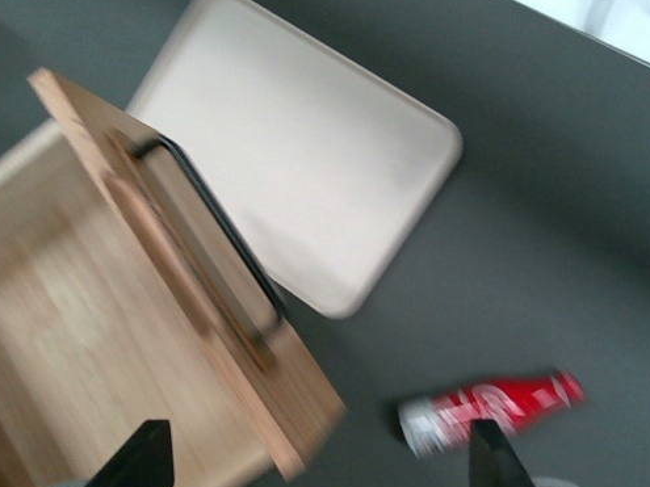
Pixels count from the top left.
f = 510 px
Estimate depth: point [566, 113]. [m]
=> 0.560 m
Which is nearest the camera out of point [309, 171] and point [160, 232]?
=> point [160, 232]
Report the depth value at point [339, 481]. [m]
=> 0.594 m
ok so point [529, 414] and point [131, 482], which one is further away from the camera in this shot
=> point [529, 414]
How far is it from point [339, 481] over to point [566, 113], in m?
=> 0.502 m
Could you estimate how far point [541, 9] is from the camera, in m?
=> 0.571 m
